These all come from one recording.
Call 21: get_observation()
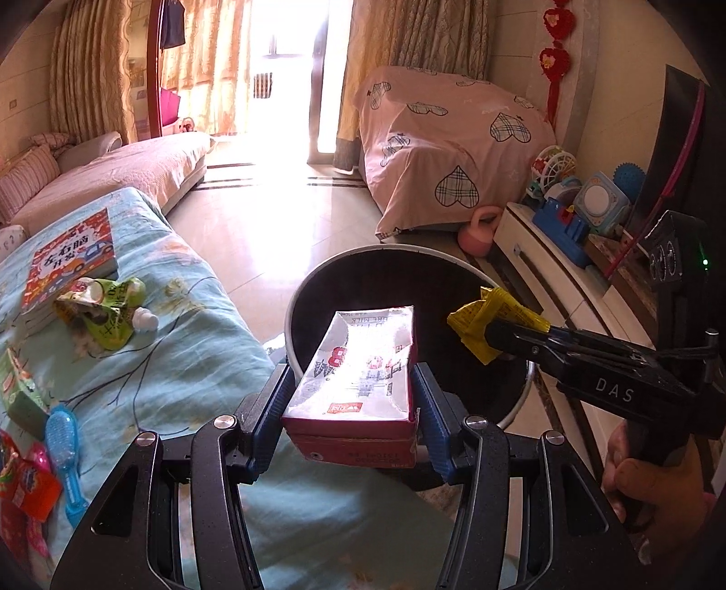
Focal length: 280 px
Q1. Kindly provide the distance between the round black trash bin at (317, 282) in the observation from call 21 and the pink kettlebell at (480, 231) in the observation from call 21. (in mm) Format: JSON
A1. {"value_mm": 1151}

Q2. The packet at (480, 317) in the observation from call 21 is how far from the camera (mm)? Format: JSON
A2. {"value_mm": 170}

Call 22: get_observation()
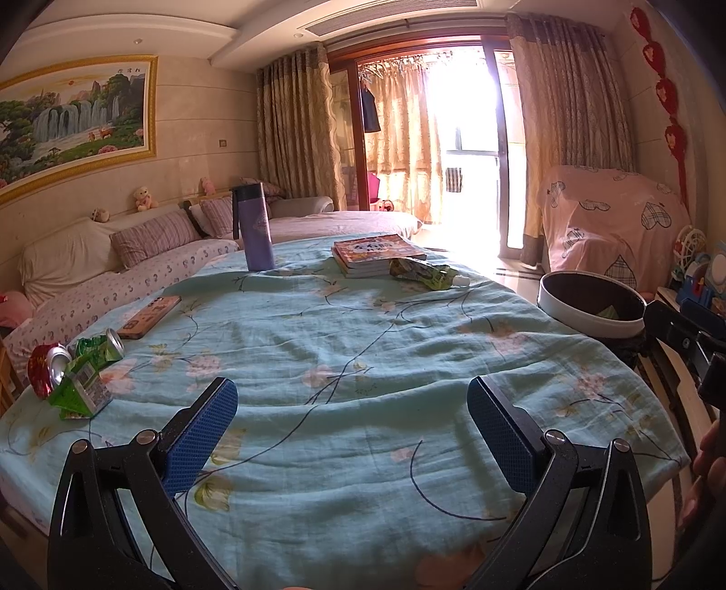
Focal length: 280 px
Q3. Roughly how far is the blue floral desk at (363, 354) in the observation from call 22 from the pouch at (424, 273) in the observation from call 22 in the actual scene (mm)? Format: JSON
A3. {"value_mm": 227}

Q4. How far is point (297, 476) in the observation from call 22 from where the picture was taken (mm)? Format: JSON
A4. {"value_mm": 165}

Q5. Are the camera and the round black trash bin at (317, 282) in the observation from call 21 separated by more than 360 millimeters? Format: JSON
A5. {"value": false}

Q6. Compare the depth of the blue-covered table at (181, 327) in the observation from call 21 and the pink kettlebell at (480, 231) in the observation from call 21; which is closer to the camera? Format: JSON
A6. {"value": "blue-covered table"}

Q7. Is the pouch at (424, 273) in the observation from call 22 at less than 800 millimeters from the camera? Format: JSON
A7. {"value": true}

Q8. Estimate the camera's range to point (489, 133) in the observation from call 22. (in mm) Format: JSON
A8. {"value_mm": 2774}

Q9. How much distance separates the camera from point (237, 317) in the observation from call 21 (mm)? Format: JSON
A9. {"value_mm": 234}

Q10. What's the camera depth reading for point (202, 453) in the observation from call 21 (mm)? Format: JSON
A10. {"value_mm": 61}

